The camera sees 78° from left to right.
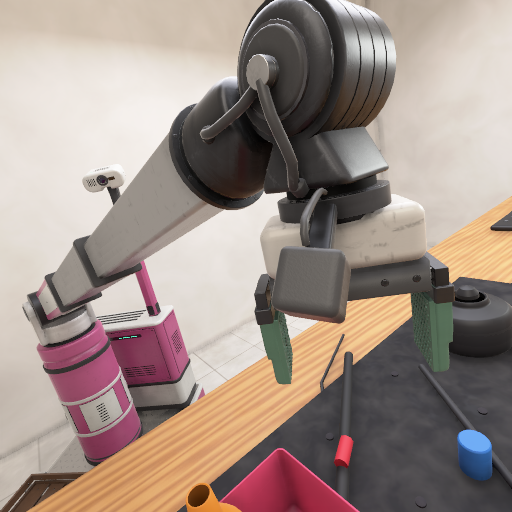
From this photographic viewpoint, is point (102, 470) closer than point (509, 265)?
Yes

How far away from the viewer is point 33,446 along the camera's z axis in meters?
1.79

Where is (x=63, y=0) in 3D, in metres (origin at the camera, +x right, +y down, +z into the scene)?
(-1.049, -1.392, 1.718)

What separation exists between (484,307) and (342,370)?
32.9 centimetres

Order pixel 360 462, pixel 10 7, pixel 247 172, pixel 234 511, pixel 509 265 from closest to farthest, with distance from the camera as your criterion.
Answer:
pixel 247 172
pixel 234 511
pixel 360 462
pixel 509 265
pixel 10 7

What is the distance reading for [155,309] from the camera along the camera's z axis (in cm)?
139.0

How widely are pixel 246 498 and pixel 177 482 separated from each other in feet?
0.69

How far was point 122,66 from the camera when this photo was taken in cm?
191.9

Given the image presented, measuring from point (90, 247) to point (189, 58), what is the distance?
2.14 metres

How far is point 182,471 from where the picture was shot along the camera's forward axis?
1.859 ft

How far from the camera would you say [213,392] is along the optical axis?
754 mm

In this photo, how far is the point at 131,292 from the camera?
6.825ft

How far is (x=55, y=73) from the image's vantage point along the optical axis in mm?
1729

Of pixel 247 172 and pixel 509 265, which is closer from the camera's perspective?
pixel 247 172

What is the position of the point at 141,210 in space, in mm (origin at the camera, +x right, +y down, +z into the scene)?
(-119, -47, 327)

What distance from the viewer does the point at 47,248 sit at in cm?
178.5

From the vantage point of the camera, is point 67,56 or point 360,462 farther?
point 67,56

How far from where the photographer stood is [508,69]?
8.120 feet

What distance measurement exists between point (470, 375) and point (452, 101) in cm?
305.8

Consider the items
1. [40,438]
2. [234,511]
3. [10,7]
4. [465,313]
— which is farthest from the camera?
[40,438]

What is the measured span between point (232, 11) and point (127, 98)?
1.09 metres

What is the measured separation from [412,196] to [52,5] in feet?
10.98

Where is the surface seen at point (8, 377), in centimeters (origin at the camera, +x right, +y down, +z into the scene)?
(-136.3, 66.9, 173.7)
